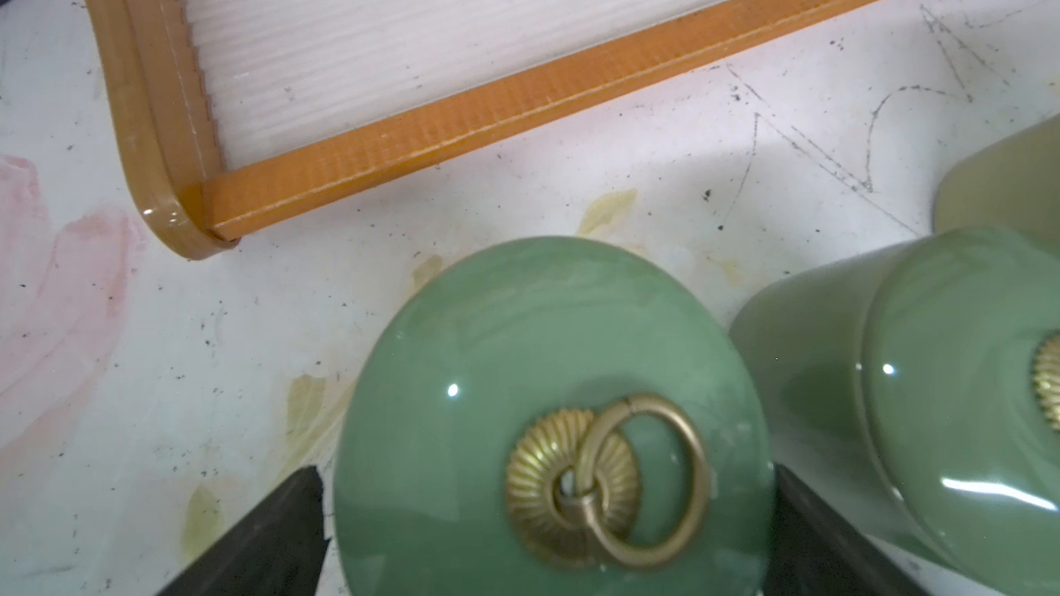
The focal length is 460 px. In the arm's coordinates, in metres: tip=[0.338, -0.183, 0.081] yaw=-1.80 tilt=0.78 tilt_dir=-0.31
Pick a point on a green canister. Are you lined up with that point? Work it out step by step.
Green canister: at (974, 395)
Going straight down, the gripper lands at: (539, 493)
Gap right in the picture ≈ 0.086 m
Gap up in the picture ≈ 0.018 m
Picture right, in the arm's axes = (cos(yaw), sin(yaw)) = (cos(-1.80), sin(-1.80)) = (-0.227, -0.974)
Picture up, in the arm's axes = (-sin(yaw), cos(yaw)) = (0.974, -0.227)
Move = gap right × picture right + gap up × picture up = 0.086 × (-0.227, -0.974) + 0.018 × (0.974, -0.227) = (-0.002, -0.088) m
Target = tip + move = (0.338, -0.183) + (-0.002, -0.088) = (0.336, -0.271) m
Length of the move = √((-0.002)² + (-0.088)²) = 0.088 m
Lined up (within 0.02 m)? 0.088 ≥ 0.02, so no
